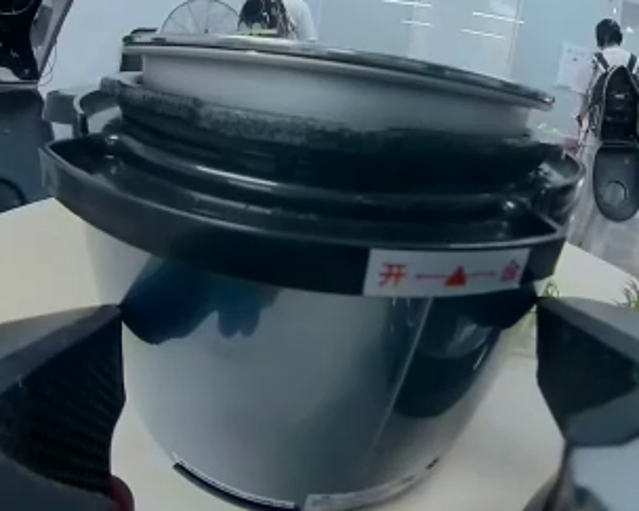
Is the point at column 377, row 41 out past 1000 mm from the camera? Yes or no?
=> yes
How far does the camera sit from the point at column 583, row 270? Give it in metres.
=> It's 0.425 m away.
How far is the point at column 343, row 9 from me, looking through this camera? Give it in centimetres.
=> Around 285.0 cm.
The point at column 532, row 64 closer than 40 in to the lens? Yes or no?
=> no
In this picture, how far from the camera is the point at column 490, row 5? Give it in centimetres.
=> I'd estimate 232.2 cm.
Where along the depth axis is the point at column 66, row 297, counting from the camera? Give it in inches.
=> Estimated at 11.1 in.
